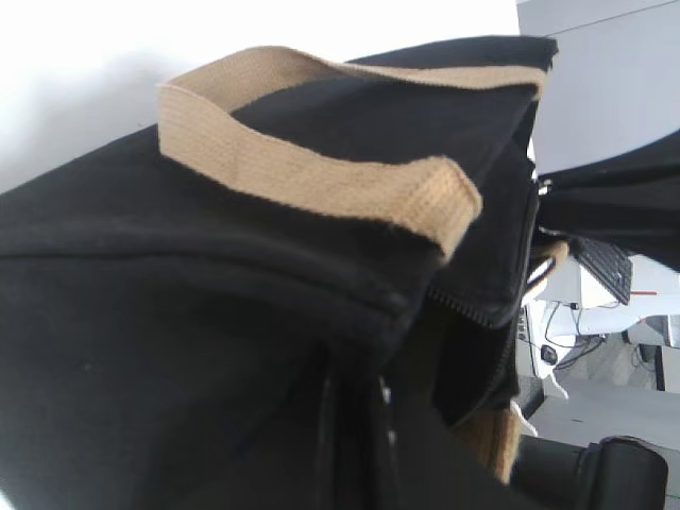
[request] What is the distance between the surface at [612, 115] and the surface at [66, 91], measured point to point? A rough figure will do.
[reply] 1222 millimetres
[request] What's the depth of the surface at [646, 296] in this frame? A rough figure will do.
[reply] 1798 millimetres
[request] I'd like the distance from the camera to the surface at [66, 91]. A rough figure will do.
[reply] 253 millimetres
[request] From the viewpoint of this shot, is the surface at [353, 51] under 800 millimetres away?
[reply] yep
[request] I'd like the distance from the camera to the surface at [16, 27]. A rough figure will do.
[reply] 236 millimetres
